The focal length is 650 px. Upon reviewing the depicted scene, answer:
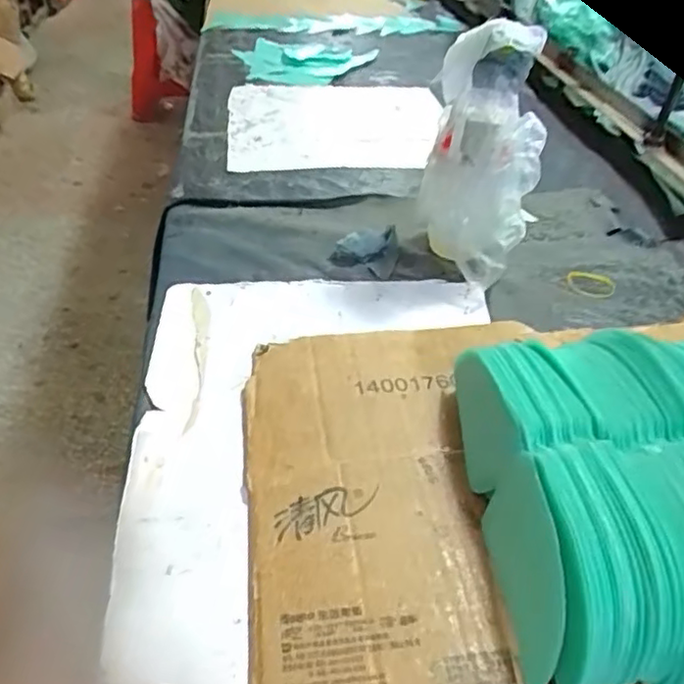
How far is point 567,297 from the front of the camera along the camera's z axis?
610 mm

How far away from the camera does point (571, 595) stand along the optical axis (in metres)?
0.34

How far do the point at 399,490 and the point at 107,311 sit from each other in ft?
4.70

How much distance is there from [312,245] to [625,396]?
35.2cm

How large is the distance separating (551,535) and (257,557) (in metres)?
0.17

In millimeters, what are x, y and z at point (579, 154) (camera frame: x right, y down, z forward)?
(306, -241, 838)

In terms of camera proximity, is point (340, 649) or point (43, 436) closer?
point (340, 649)

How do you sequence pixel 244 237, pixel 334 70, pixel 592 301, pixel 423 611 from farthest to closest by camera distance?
pixel 334 70
pixel 244 237
pixel 592 301
pixel 423 611

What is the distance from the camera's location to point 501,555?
0.41 meters

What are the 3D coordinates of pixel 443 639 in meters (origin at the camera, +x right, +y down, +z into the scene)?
(0.055, 0.161, 0.352)

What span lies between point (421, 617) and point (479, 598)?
3.7cm

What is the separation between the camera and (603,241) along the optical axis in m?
0.70

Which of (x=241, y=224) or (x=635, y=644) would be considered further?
(x=241, y=224)

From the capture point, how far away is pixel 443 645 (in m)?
0.35

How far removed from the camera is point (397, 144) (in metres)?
0.84

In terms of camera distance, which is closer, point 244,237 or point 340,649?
point 340,649

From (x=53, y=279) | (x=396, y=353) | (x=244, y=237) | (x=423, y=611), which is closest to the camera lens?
(x=423, y=611)

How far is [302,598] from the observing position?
37.0cm

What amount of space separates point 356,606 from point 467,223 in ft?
1.23

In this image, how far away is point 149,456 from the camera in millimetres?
451

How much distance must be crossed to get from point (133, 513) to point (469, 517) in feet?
0.70

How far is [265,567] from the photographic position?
385 mm

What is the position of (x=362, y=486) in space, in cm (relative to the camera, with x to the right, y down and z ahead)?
(1.3, 9.6, 43.2)
